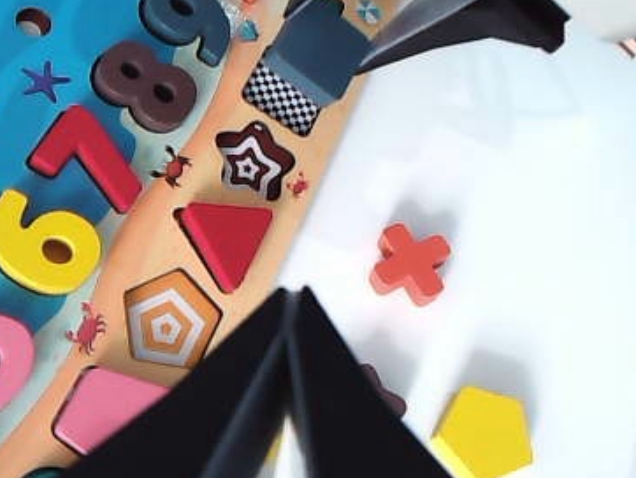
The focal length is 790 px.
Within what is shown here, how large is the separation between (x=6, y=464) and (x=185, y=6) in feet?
0.60

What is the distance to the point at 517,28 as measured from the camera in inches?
10.14

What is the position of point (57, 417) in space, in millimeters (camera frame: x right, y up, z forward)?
(-82, -56, 258)

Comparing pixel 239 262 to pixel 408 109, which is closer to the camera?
pixel 239 262

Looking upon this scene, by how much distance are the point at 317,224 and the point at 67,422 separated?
0.14 m

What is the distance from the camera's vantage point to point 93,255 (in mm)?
271

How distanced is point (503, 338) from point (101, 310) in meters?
0.17

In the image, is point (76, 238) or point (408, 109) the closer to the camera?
point (76, 238)

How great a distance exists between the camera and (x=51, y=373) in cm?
26.1

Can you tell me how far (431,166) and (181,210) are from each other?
0.13 metres

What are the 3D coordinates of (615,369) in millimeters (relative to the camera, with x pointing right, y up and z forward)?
(126, -55, 339)

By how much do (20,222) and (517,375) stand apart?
0.20m

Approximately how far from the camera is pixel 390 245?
1.065 ft

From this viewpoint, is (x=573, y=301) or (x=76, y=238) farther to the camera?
(x=573, y=301)

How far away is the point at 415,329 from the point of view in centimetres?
33.2

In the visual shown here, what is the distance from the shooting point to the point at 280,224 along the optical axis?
317mm

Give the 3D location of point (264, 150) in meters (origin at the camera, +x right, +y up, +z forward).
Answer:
(-0.022, 0.036, 0.324)

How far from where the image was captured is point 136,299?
282 millimetres

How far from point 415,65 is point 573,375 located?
165mm

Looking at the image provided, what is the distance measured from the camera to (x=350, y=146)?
366mm

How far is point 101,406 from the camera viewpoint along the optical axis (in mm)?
261
